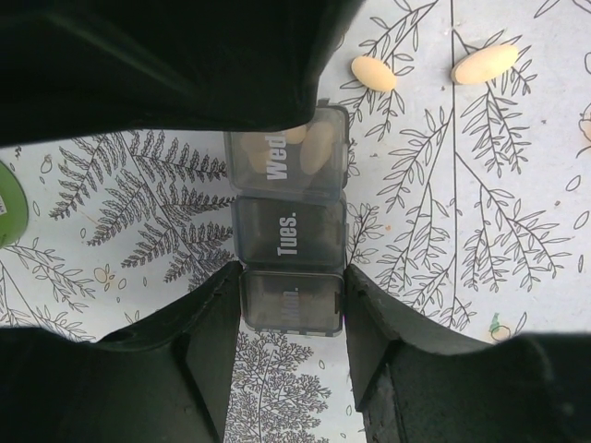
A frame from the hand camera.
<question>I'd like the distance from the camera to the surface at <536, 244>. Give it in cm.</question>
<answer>14.0 centimeters</answer>
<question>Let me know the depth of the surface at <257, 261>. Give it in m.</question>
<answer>0.130 meters</answer>
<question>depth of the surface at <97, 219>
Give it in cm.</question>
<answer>15.8 centimeters</answer>
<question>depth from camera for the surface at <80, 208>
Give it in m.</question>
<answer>0.157 meters</answer>
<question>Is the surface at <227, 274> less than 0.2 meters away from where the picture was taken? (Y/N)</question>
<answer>Y</answer>
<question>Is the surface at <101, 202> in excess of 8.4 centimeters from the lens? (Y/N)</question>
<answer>Y</answer>
